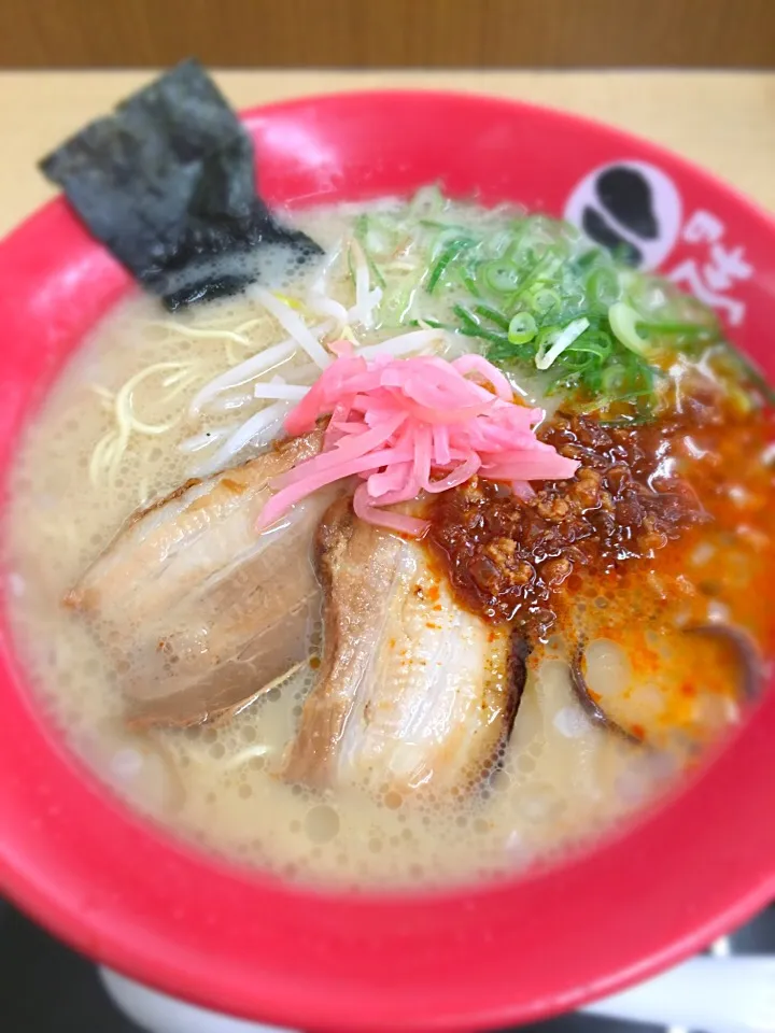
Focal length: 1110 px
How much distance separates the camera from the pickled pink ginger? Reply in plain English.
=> Approximately 26 cm.
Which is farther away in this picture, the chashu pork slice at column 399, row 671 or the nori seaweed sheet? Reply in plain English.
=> Looks like the nori seaweed sheet.
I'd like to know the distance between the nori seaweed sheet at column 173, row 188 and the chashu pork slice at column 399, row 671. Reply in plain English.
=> I'd say 16 cm.
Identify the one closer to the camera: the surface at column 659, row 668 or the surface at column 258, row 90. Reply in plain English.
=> The surface at column 659, row 668, I think.
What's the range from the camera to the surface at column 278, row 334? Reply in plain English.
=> About 31 cm from the camera.
